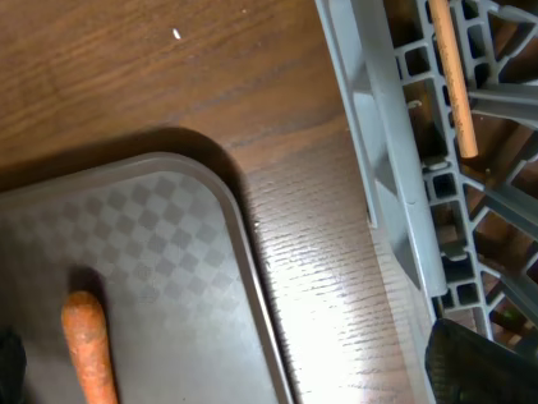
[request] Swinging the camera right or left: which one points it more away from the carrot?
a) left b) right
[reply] b
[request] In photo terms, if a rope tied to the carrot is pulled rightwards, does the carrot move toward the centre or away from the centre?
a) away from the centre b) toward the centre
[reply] b
